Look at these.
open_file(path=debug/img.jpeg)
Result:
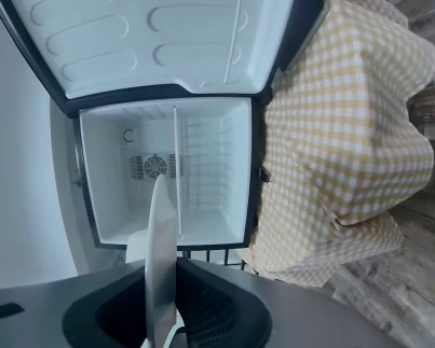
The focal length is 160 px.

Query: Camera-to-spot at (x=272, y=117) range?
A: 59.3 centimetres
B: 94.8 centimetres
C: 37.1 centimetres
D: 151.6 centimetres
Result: C: 37.1 centimetres
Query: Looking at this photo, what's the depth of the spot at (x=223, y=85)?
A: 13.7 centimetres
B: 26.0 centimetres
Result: B: 26.0 centimetres
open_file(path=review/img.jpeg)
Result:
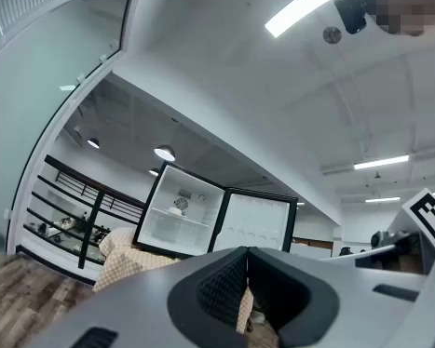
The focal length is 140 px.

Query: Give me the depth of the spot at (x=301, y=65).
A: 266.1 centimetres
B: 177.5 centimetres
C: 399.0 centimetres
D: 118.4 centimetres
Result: B: 177.5 centimetres
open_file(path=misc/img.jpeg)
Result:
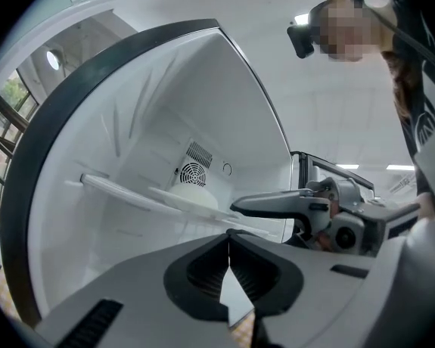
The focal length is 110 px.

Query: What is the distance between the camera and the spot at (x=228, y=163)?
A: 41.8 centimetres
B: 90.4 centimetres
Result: A: 41.8 centimetres
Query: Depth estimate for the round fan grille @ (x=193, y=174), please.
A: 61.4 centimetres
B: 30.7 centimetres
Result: B: 30.7 centimetres
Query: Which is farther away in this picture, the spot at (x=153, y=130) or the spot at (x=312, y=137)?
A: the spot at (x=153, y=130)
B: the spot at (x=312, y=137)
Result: B: the spot at (x=312, y=137)
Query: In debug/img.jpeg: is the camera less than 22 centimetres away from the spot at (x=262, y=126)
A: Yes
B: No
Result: B: No
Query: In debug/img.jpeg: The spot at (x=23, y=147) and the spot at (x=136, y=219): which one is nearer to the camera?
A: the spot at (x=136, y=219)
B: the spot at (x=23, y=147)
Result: A: the spot at (x=136, y=219)
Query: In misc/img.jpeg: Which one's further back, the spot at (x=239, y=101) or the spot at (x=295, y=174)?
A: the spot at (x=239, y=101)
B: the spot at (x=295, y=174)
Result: B: the spot at (x=295, y=174)
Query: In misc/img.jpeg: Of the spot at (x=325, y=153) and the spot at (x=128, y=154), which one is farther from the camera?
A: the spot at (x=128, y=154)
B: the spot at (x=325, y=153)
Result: B: the spot at (x=325, y=153)
